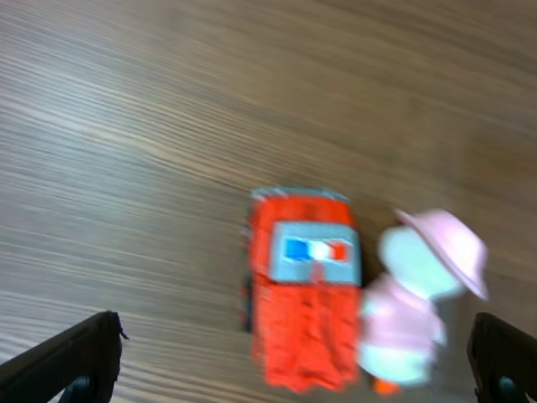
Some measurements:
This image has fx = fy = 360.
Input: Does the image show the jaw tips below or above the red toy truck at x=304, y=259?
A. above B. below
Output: B
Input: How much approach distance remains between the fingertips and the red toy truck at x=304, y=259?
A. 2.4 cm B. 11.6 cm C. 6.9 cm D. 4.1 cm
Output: C
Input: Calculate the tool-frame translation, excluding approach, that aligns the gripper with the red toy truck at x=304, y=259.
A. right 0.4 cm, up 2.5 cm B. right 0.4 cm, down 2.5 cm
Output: B
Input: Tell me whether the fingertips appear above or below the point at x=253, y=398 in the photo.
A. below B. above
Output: B
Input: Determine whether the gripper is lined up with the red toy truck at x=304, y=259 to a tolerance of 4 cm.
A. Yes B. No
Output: A
